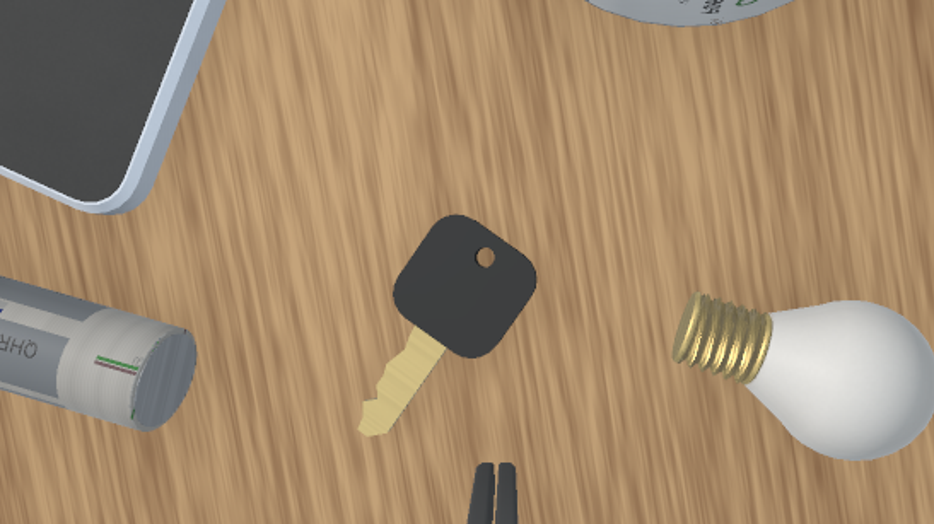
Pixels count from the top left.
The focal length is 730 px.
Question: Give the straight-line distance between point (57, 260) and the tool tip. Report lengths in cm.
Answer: approx. 10.3 cm

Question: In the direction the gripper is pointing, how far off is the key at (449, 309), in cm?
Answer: approx. 2.3 cm

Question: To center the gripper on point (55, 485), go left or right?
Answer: left

